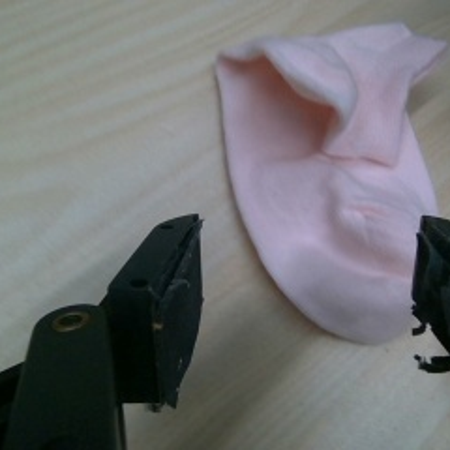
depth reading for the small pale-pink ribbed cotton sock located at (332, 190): 146 mm
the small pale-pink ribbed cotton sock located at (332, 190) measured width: 78 mm
